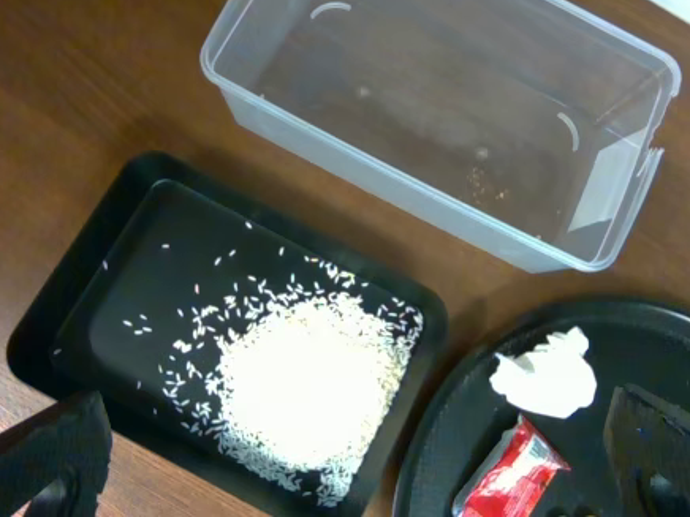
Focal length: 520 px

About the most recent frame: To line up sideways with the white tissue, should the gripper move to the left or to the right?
Right
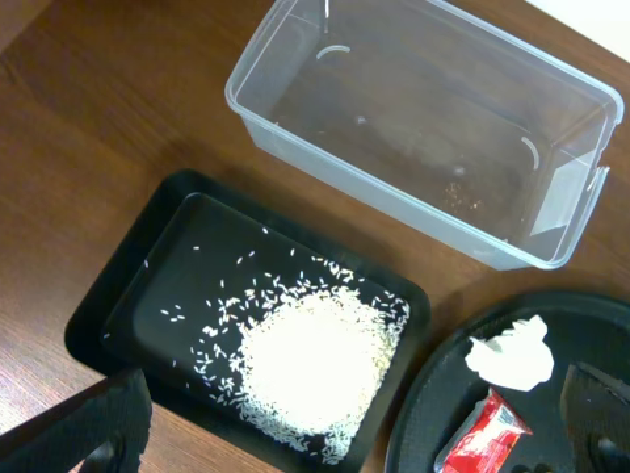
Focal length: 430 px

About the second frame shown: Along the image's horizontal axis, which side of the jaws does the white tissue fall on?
Right
